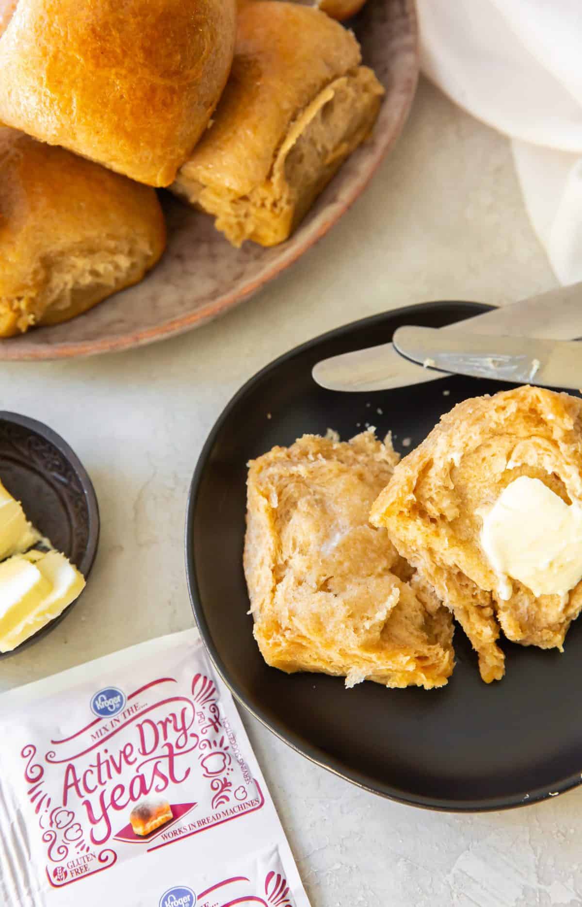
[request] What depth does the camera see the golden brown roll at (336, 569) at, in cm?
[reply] 34.0 cm
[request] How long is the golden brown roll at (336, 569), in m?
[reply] 0.076 m
